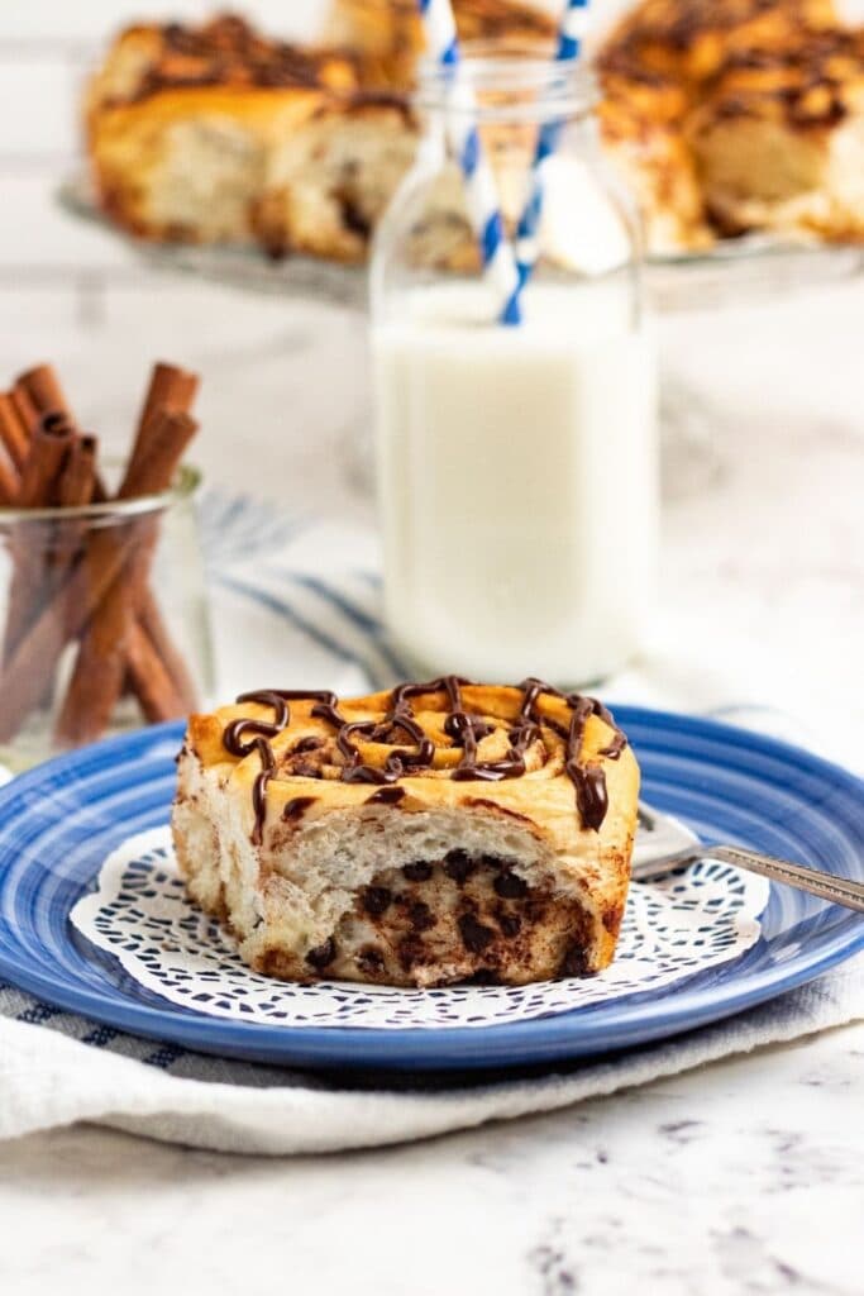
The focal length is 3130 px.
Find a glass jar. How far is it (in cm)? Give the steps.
Position in the image: (516, 398)
Edges: (505, 61), (521, 672)
Apparent size = sqrt((521 - 505)^2 + (672 - 61)^2) = 611 px
Physical size ≈ 14.5 cm
Distance = focal length * physical size / apparent size = 3130 * 14.5 / 611 = 74.3 cm
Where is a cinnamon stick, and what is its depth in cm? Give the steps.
Position in the image: (119, 600)
Edges: (84, 741), (166, 414)
Apparent size = sqrt((166 - 84)^2 + (741 - 414)^2) = 337 px
Physical size ≈ 7.5 cm
Distance = focal length * physical size / apparent size = 3130 * 7.5 / 337 = 69.7 cm
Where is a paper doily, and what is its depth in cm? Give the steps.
Position in the image: (237, 991)
Edges: (82, 934), (750, 946)
Apparent size = sqrt((750 - 82)^2 + (946 - 934)^2) = 668 px
Physical size ≈ 12.1 cm
Distance = focal length * physical size / apparent size = 3130 * 12.1 / 668 = 56.7 cm
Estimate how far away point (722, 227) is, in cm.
88.9
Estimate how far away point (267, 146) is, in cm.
91.4
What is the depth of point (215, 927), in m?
0.581
